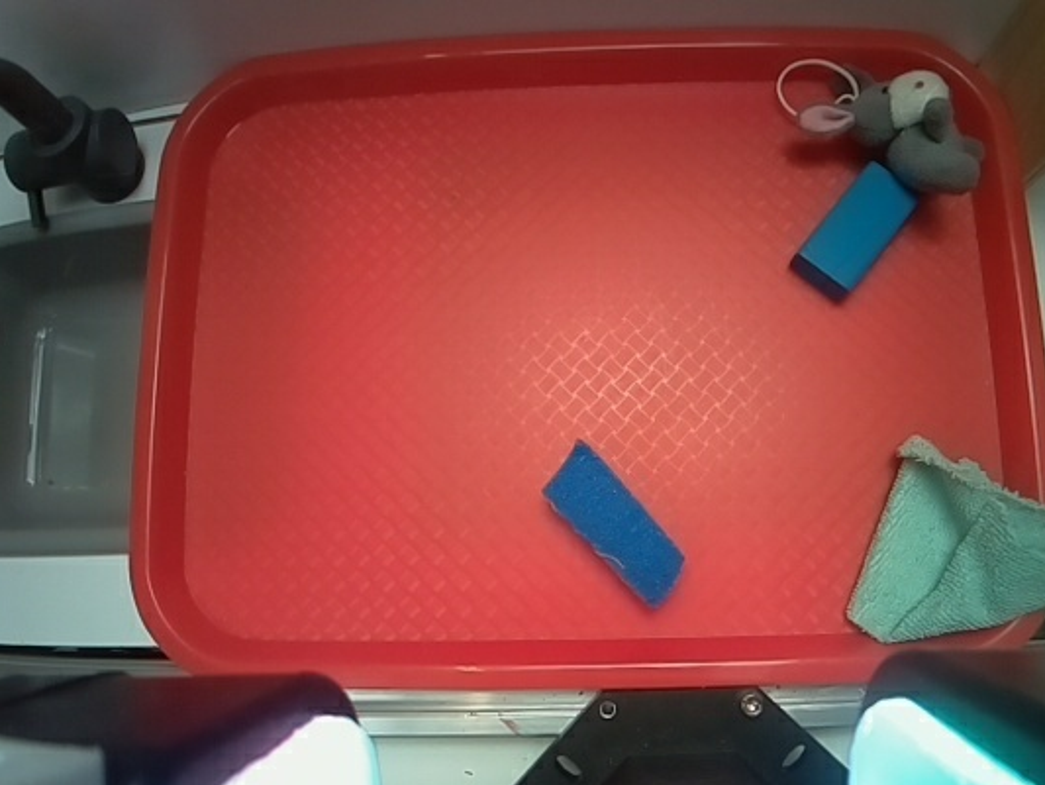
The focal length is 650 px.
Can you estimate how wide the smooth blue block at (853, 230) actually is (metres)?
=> 0.033 metres
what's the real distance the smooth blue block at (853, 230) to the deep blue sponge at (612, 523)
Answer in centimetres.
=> 18.5 centimetres
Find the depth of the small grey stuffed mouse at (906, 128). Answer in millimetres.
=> 301 millimetres
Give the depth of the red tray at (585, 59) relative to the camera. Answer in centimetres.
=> 31.8 centimetres
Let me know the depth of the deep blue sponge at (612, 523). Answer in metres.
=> 0.294 metres
